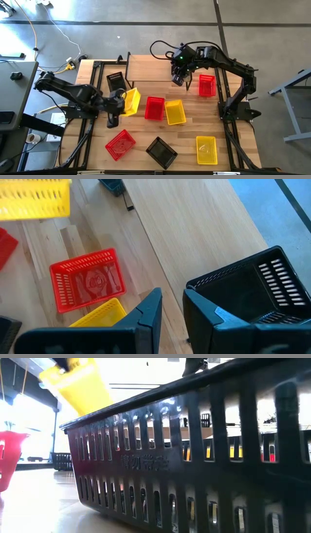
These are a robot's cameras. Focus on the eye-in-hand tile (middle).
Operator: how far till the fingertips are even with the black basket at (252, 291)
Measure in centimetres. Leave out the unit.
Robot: 14.3
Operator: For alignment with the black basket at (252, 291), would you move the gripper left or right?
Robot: right
